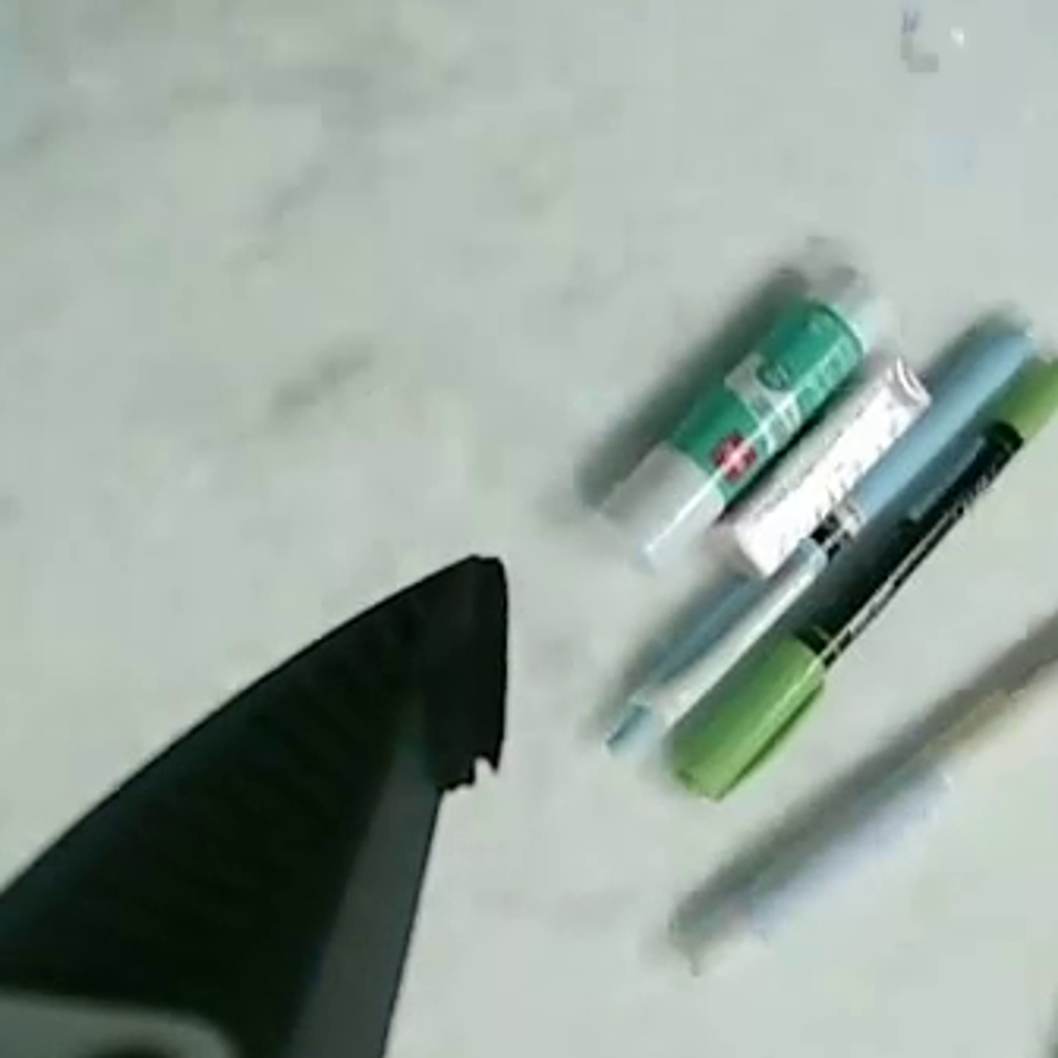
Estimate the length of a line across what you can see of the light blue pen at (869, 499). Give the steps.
Real size ~ 14.0 cm
Opposite edges: (631, 749), (1027, 334)
Size in pixels = sqrt((1027 - 631)**2 + (749 - 334)**2) = 574 px
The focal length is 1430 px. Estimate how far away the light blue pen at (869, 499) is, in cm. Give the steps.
Depth = focal length * real size / size in pixels = 1430 * 14.0 / 574 = 34.9 cm
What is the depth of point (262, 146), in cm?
29.3
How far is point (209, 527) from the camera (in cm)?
28.5
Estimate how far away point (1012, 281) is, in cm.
36.0
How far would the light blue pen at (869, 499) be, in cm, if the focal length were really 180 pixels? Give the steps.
Depth = focal length * real size / size in pixels = 180 * 14.0 / 574 = 4.4 cm
